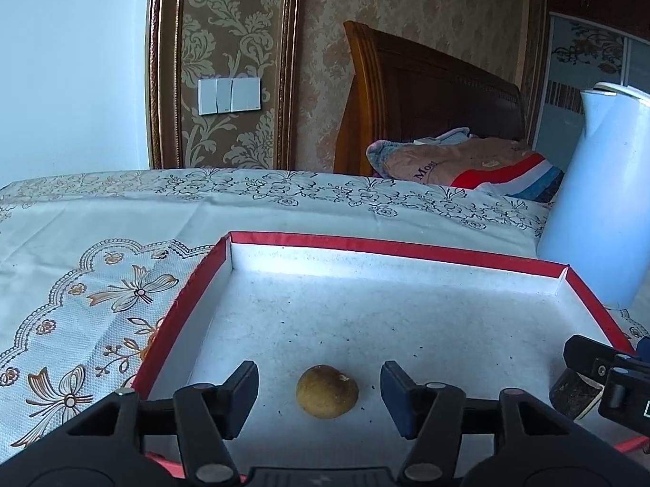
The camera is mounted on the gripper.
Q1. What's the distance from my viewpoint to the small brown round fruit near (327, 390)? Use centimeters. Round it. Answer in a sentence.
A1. The z-distance from the camera to the small brown round fruit near (327, 390) is 17 centimeters.

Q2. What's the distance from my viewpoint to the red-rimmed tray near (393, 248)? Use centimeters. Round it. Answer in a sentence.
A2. The z-distance from the camera to the red-rimmed tray near (393, 248) is 28 centimeters.

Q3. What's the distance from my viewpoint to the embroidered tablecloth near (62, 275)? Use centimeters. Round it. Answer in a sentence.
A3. The z-distance from the camera to the embroidered tablecloth near (62, 275) is 27 centimeters.

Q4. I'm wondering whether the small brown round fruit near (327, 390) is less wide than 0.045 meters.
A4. yes

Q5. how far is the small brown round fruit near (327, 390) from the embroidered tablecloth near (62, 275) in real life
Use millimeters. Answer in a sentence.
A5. The Euclidean distance from the embroidered tablecloth near (62, 275) to the small brown round fruit near (327, 390) measures 264 millimeters.

